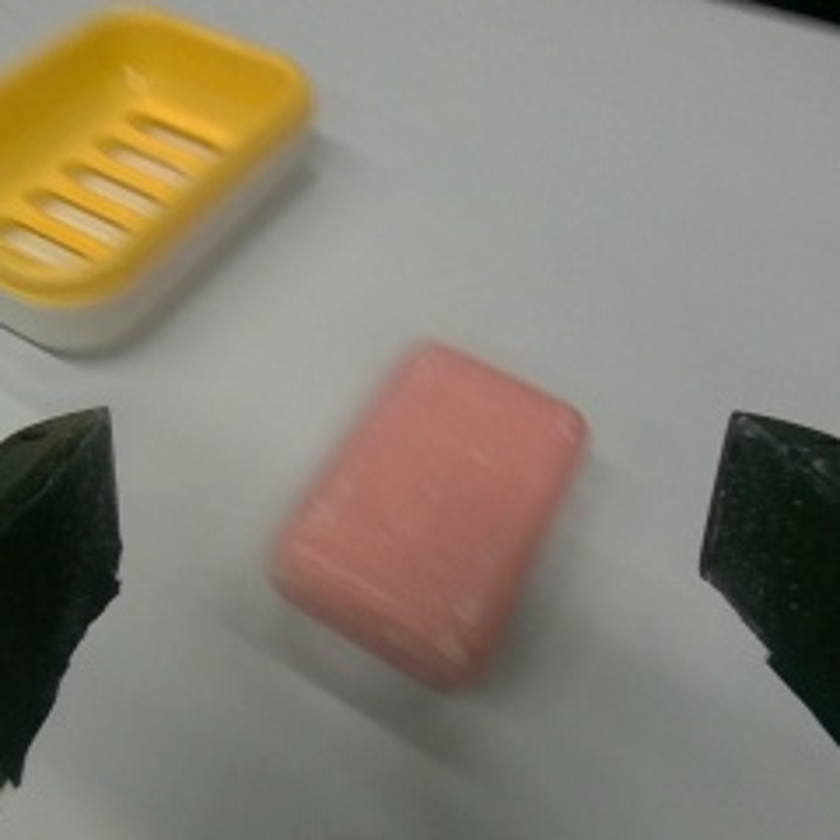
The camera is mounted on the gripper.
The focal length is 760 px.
The real-world width of the soap bar is close to 1.9 inches.
The soap bar near x=435, y=509 and the yellow dish near x=92, y=166 are 7.0 inches apart.
Of the soap bar and the yellow dish, the one sitting further away is the yellow dish.
